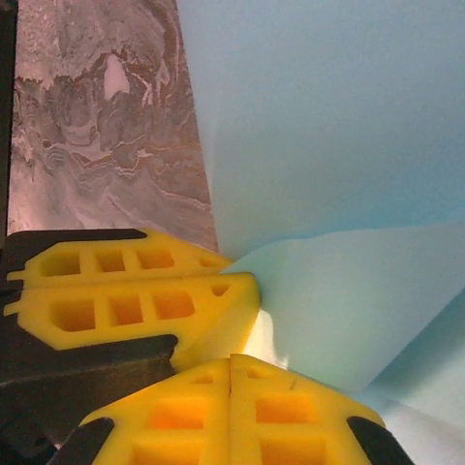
How far is the light-blue paper at (367, 126) displaced sideways from the gripper fingers (centimeters)?
Right 3.1 centimeters.
How far is the light-blue paper at (367, 126) beyond where the jaws currently end, along the gripper axis (centimeters)?
Approx. 1.8 centimeters.
Where does the light-blue paper at (367, 126) lie vertically with respect to the gripper's line of approach, according to the wrist camera (centimeters)?
Up 5.7 centimeters.
